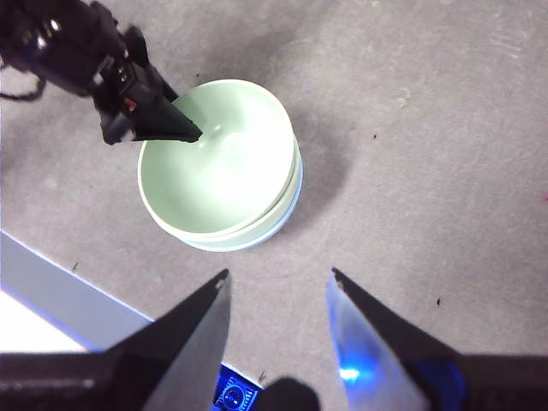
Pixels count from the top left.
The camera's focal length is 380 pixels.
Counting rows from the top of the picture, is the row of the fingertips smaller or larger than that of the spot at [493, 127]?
larger
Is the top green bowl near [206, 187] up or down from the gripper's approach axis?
down
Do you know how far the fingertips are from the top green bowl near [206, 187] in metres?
0.247 metres
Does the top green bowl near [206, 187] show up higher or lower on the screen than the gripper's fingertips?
higher
